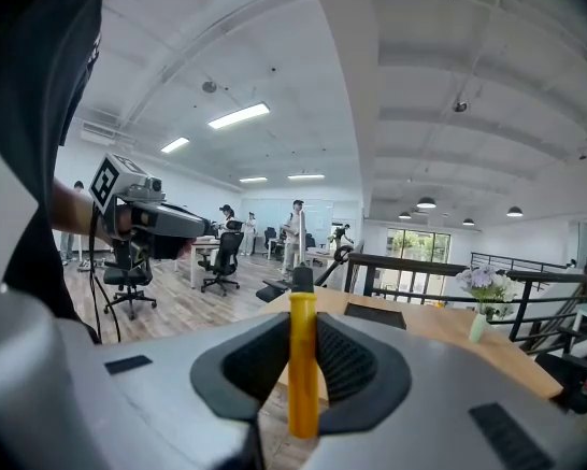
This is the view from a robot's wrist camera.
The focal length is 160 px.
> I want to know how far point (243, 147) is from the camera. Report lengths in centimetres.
472.2
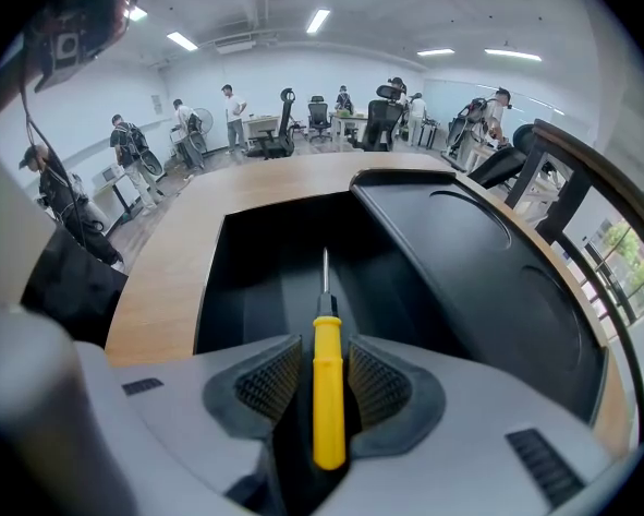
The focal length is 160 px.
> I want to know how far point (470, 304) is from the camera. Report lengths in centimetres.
6.5
